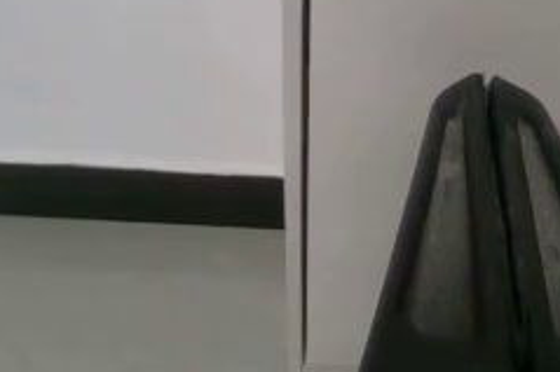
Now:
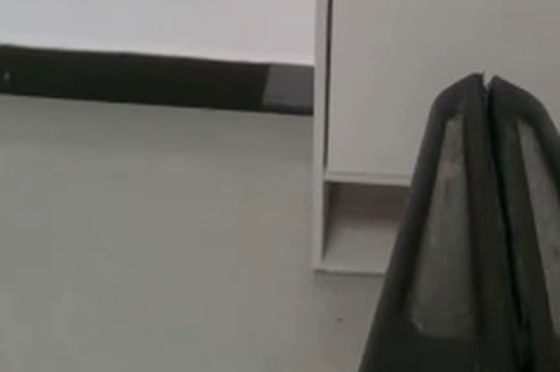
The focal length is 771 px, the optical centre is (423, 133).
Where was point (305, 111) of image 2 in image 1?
[285, 229]
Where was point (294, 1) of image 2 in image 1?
[269, 108]
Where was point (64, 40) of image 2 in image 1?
out of view
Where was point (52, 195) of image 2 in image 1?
out of view
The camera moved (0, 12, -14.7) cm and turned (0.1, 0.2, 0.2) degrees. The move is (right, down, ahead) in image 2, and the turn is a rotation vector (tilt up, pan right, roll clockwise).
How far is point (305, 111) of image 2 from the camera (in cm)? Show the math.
Same point in image 1: (285, 229)
Lens distortion: small
Without the rotation = (285, 229) rotated by (-0.1, -0.2, -0.2) degrees = (283, 231)
Shift in y = 231 - 111 = 120 px
Pixels from centre = 231 - 133 = 98 px
Depth = (focal length × move down - pixels from centre × move ahead) / shift = (771 × 12 - 98 × (-14.7)) / 120 = (9252 - (-1440.6)) / 120 = 10692.6 / 120 = 89.1 cm
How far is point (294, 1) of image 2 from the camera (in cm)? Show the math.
Same point in image 1: (269, 108)
Lens distortion: small
Without the rotation = (269, 108) rotated by (-0.1, -0.2, -0.2) degrees = (266, 110)
Shift in y = 110 - 1 = 109 px
Pixels from centre = 110 - 133 = -23 px
Depth = (focal length × move down - pixels from centre × move ahead) / shift = (771 × 12 - (-23) × (-14.7)) / 109 = (9252 - 338.1) / 109 = 8913.9 / 109 = 81.8 cm
